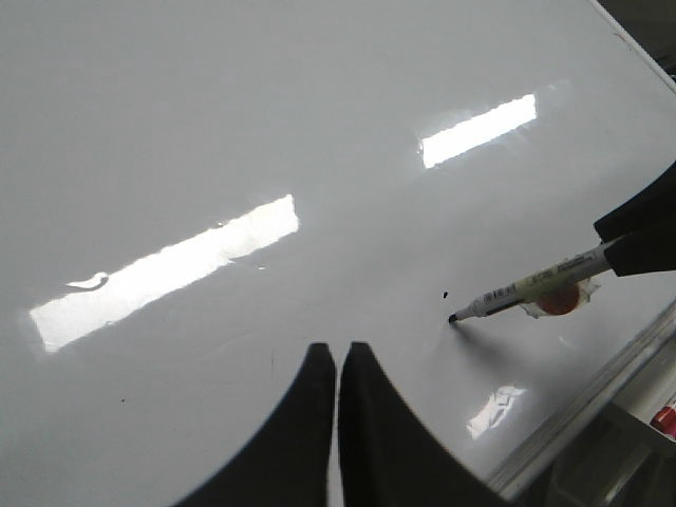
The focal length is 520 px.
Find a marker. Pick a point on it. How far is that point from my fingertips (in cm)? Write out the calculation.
Where the fingertips would meet: pixel (336, 380), depth ≈ 11.6 cm
Marker: pixel (589, 263), depth ≈ 29.8 cm
Forward = object depth - fingertip depth = 29.8 - 11.6 = 18.2 cm
Right of the fingertips ≈ 14.3 cm
Down from the fingertips ≈ -1.5 cm
Straight-line distance = √(forward² + right² + down²) = √(18.2² + 14.3² + (-1.5)²) = 23.2 cm
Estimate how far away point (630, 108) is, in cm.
61.2
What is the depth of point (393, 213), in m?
0.40
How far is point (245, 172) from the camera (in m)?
0.36
